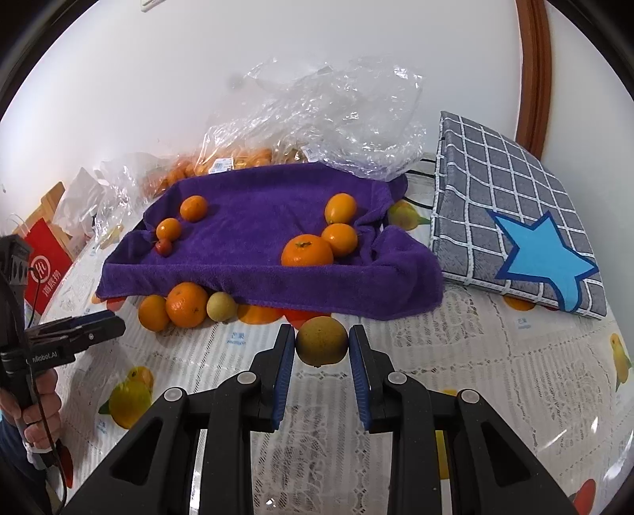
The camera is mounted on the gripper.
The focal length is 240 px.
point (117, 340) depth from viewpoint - 7 inches.
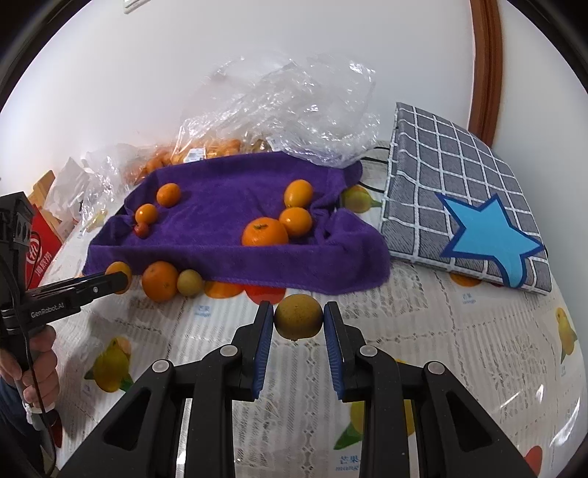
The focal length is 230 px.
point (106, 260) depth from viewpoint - 8 inches.
